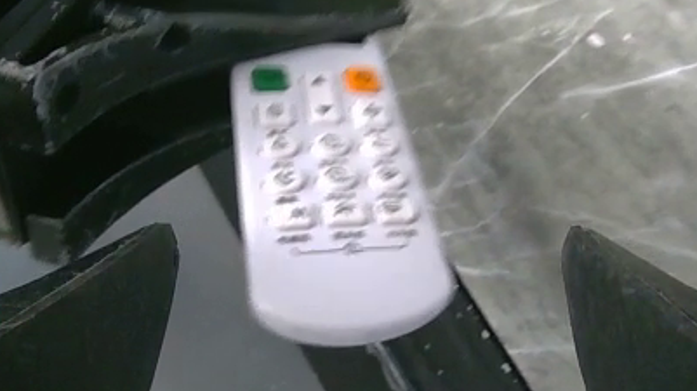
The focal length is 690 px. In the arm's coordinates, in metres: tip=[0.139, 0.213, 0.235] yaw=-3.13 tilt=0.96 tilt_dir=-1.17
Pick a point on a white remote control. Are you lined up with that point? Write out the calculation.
White remote control: pixel (348, 270)
Spot straight below the gripper: (394, 235)
Error right in the picture ≈ -0.006 m
Error up in the picture ≈ -0.007 m
Picture right, in the arm's axes = (cos(yaw), sin(yaw)) = (cos(-3.13), sin(-3.13)) = (-1.000, -0.012)
Picture up, in the arm's axes = (-sin(yaw), cos(yaw)) = (0.012, -1.000)
Move = error right * picture right + error up * picture up = -0.006 * (-1.000, -0.012) + (-0.007) * (0.012, -1.000) = (0.006, 0.007) m
New position = tip + move = (0.139, 0.213) + (0.006, 0.007) = (0.145, 0.220) m
Length of the move = sqrt(0.006^2 + 0.007^2) = 0.009 m
Lined up (within 0.02 m)? 0.009 < 0.02, so yes
